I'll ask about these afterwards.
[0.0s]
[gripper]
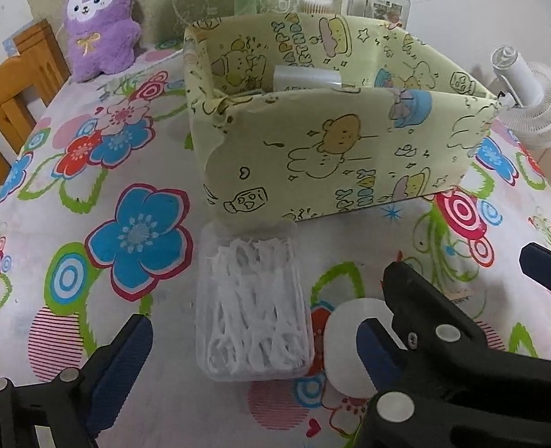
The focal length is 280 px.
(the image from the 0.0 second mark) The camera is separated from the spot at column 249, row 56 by 212 mm.
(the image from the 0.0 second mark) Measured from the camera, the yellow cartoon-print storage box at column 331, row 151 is 129 mm away.
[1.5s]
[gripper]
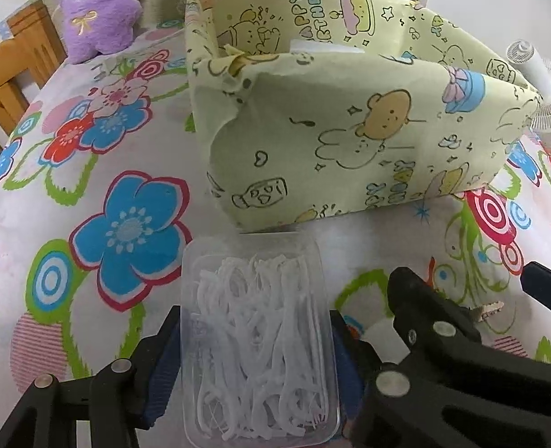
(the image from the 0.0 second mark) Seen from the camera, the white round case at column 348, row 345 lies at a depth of 129 mm.
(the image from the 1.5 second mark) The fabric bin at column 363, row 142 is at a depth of 100 mm.
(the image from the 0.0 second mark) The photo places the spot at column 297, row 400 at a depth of 127 mm.
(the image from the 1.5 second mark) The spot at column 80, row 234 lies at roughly 150 mm from the camera.
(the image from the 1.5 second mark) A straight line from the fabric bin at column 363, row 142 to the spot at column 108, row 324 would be 152 mm long.
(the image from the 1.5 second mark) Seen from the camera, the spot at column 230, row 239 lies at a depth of 138 mm.
